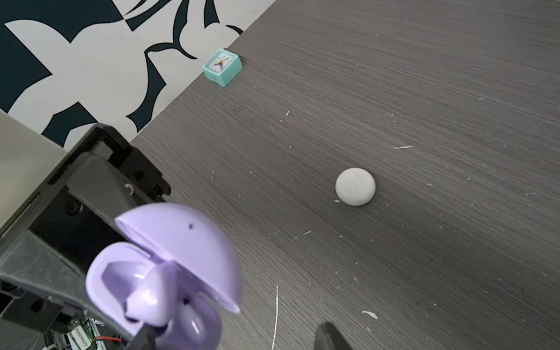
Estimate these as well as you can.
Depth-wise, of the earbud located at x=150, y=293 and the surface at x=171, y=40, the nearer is the earbud located at x=150, y=293.
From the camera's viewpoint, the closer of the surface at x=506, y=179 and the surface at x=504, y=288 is the surface at x=504, y=288.
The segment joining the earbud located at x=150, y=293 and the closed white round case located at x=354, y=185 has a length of 365 mm.
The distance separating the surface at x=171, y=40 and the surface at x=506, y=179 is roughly 624 mm.
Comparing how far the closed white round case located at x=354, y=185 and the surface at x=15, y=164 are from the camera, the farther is the closed white round case located at x=354, y=185.
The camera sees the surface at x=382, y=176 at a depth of 447 mm.
